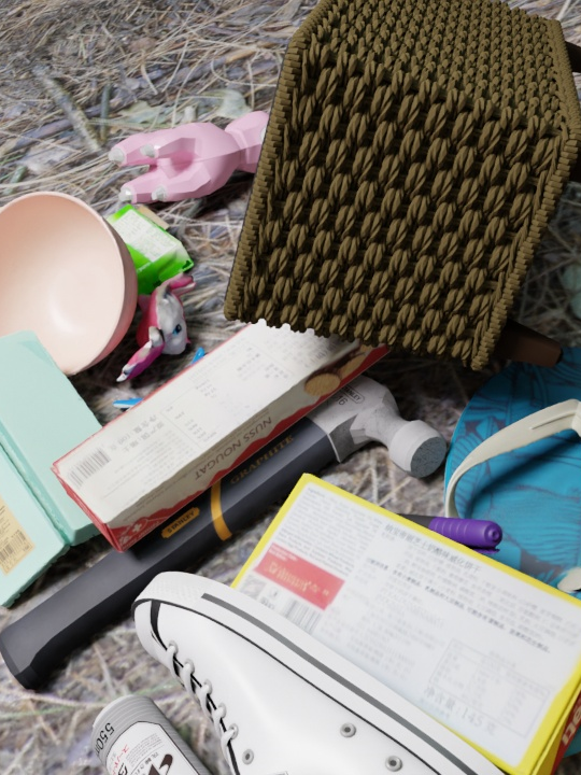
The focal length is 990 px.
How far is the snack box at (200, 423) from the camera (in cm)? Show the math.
Edge pixels: (112, 545), (386, 346)
Actual span ≈ 23.6 cm
Apparent span = √((386 - 112)² + (545 - 346)²) = 339 px
Depth = focal length · actual span / apparent span = 990 · 23.6 / 339 = 68.9 cm
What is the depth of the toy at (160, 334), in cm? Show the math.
Edge pixels: (187, 273), (117, 382)
Actual span ≈ 10.7 cm
Apparent span = √((187 - 117)² + (382 - 273)²) = 130 px
Depth = focal length · actual span / apparent span = 990 · 10.7 / 130 = 81.5 cm
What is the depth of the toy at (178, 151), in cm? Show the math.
Edge pixels: (108, 155), (266, 127)
Actual span ≈ 15.5 cm
Apparent span = √((266 - 108)² + (155 - 127)²) = 160 px
Depth = focal length · actual span / apparent span = 990 · 15.5 / 160 = 95.9 cm
